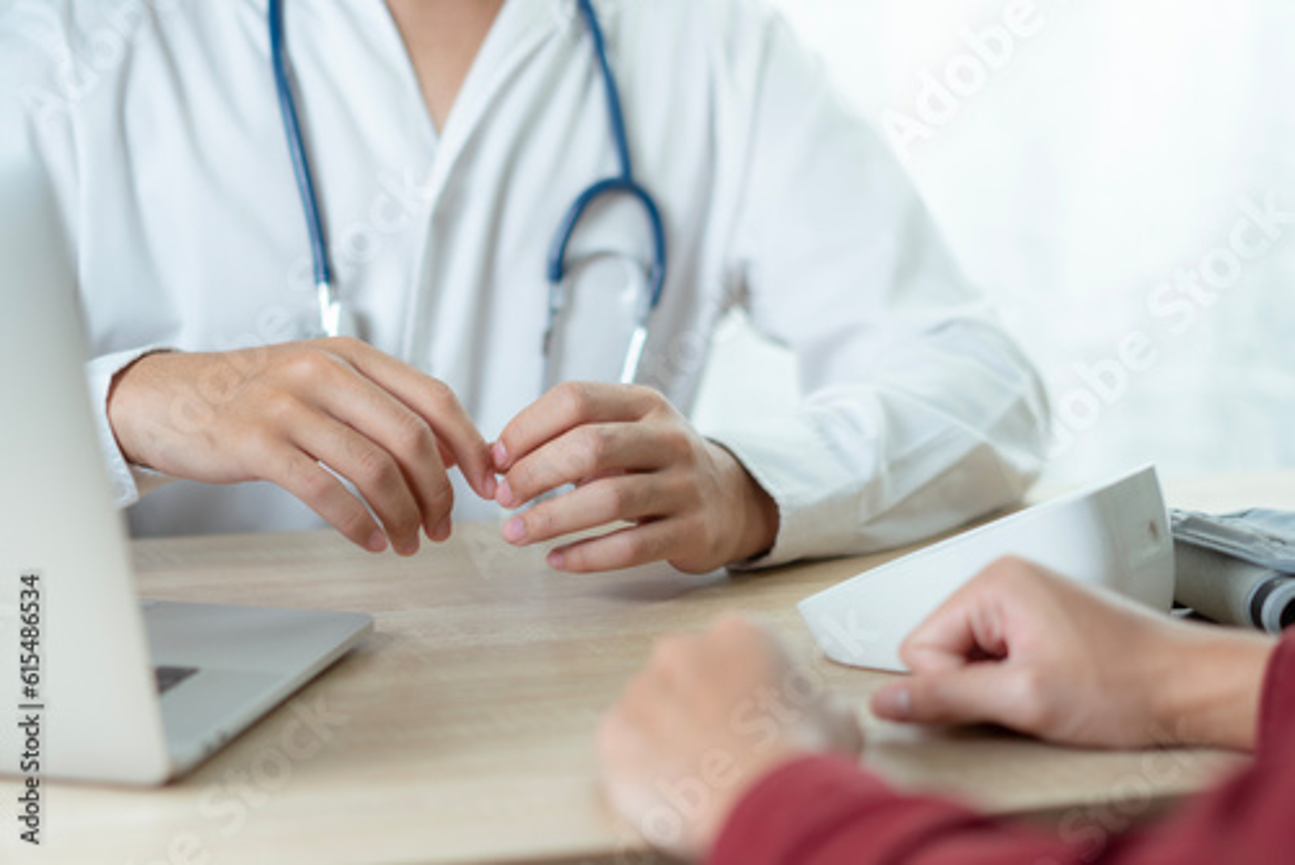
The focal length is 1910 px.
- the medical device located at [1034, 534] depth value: 74.2 cm
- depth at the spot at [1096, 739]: 65.1 cm
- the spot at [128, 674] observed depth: 59.8 cm
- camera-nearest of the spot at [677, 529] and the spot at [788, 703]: the spot at [788, 703]
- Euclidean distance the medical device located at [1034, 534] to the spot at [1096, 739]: 11.2 cm
